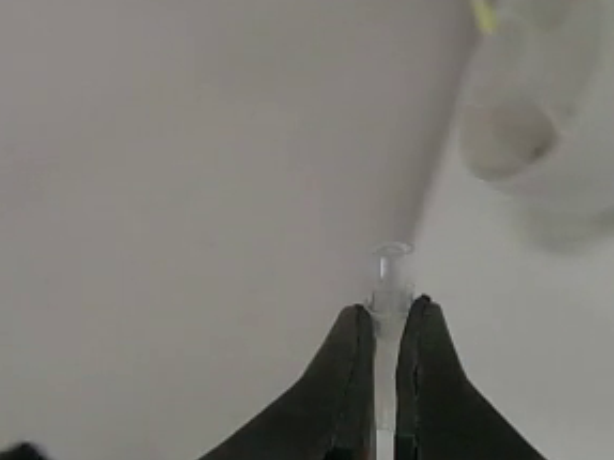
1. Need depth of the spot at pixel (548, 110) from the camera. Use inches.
Approx. 19.6 in
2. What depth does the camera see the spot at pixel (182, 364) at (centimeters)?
Approx. 76.0 cm
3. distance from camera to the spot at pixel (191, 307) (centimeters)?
Approx. 75.9 cm
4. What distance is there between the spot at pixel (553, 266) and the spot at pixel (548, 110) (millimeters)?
Approx. 137 mm
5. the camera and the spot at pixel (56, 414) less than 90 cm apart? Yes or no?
Yes
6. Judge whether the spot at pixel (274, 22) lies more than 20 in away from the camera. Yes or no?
Yes
